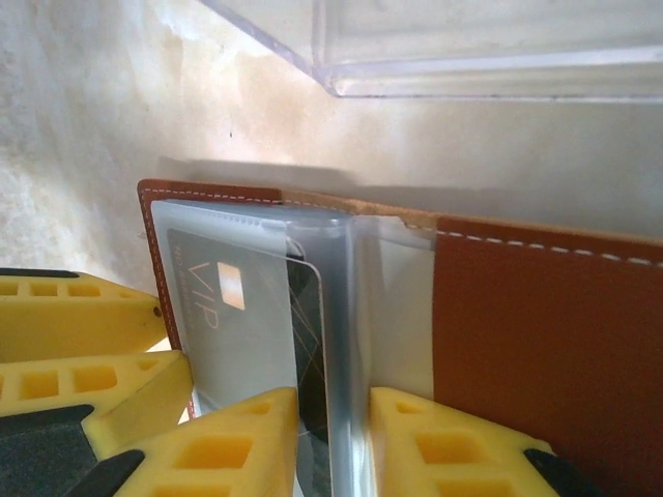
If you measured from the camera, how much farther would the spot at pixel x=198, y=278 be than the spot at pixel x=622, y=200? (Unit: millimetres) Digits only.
53
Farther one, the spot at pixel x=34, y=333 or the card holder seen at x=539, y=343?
spot at pixel x=34, y=333
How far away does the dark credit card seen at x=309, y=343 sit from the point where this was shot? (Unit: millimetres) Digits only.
87
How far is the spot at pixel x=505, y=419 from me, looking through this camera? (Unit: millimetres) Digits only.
72
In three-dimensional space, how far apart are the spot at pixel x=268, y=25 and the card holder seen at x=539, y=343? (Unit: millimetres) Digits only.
83
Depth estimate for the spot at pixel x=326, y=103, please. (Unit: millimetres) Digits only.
84
